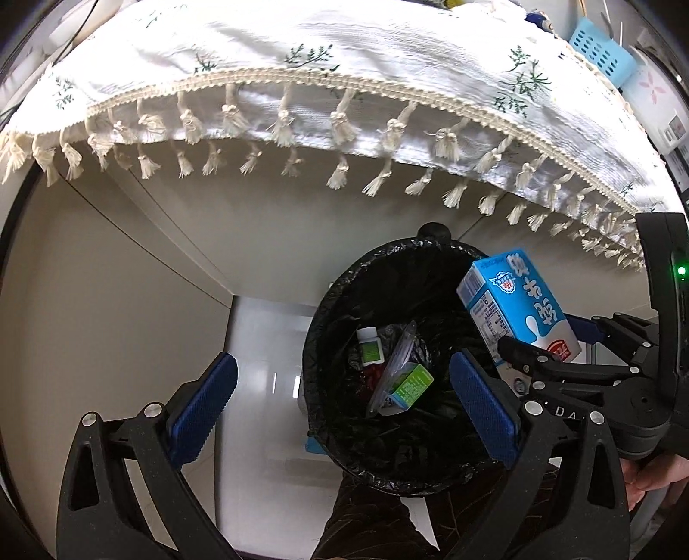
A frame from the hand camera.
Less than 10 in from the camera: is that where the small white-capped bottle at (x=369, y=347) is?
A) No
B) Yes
A)
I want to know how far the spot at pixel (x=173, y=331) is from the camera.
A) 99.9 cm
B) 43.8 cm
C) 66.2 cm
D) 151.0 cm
B)
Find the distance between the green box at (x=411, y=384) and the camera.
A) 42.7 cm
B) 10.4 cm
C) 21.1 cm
A)
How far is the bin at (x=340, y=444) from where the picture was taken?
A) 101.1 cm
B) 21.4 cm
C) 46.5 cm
B)
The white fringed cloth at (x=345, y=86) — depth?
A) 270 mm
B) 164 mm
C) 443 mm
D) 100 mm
D)
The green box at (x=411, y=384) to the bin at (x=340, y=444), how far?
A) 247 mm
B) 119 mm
A)
